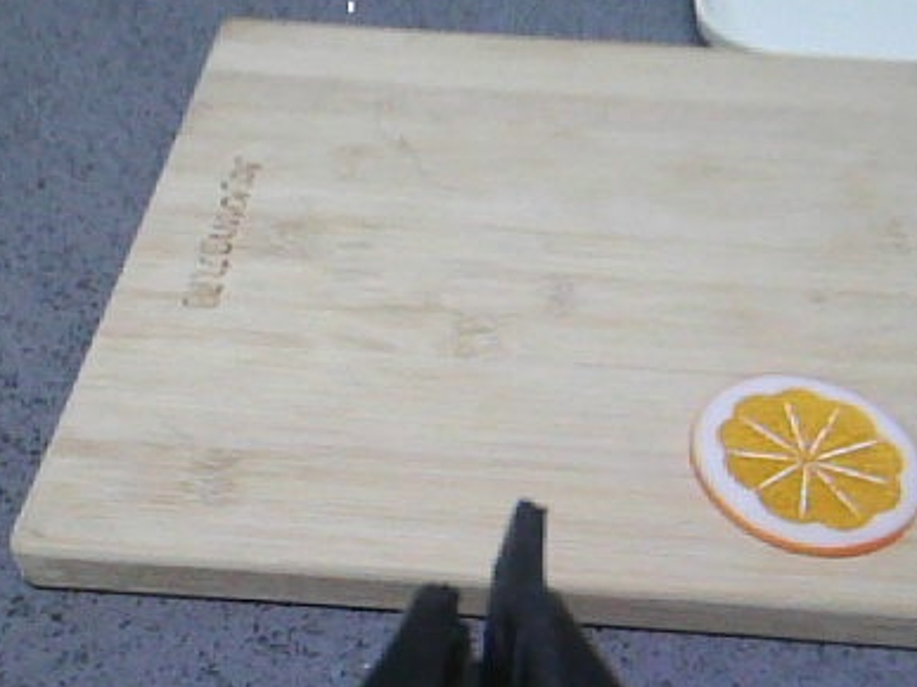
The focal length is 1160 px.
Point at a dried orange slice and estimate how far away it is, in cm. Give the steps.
Pixel: (806, 463)
Opposite edges: (701, 412), (913, 518)
Size in the image = sqrt((913 - 701)**2 + (518 - 412)**2) = 237 px
Physical size ~ 5.8 cm
Distance from the camera = focal length * physical size / size in the image = 1160 * 5.8 / 237 = 28.4 cm
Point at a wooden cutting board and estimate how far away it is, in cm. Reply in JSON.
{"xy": [446, 278], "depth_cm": 34.6}
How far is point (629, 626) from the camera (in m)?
0.284
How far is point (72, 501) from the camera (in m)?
0.286
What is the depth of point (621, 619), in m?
0.282
